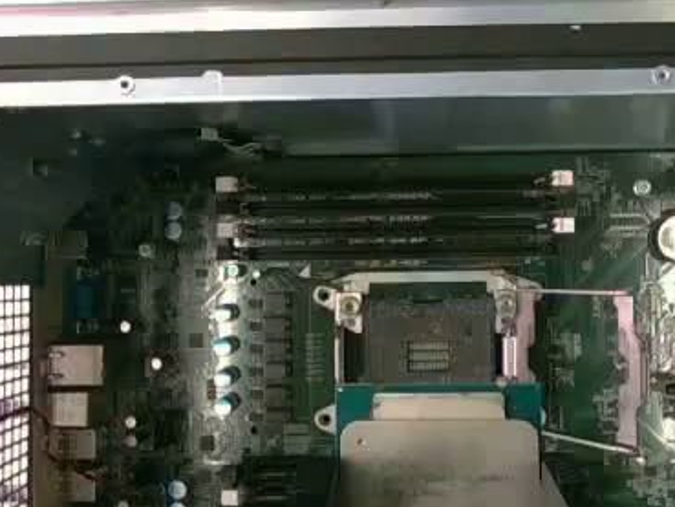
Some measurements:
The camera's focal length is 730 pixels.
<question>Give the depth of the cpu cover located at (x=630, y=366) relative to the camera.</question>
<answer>about 319 mm</answer>
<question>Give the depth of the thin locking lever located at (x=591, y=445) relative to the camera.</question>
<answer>about 320 mm</answer>
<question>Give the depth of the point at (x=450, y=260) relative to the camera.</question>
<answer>about 327 mm</answer>
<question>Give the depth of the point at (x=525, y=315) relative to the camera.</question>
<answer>about 317 mm</answer>
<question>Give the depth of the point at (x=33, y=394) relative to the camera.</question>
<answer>about 310 mm</answer>
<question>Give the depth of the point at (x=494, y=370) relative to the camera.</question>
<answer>about 321 mm</answer>
